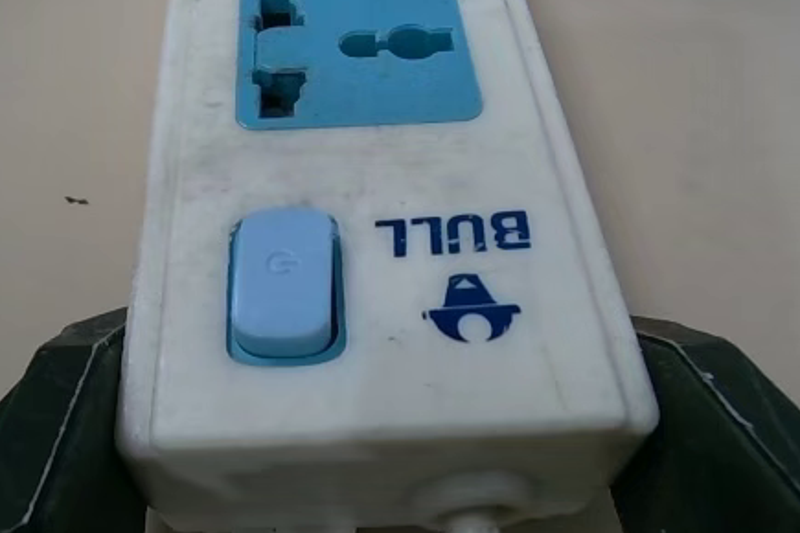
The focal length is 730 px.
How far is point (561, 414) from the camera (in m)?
0.069
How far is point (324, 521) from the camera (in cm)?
8.0
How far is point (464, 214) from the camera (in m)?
0.082
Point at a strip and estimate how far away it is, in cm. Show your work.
Pixel: (366, 190)
Endpoints: (140, 249), (561, 112)
Apparent size = sqrt((561 - 140)^2 + (249 - 112)^2) = 443 px
Physical size ≈ 5.4 cm
Distance from the camera = focal length * physical size / apparent size = 730 * 5.4 / 443 = 8.9 cm
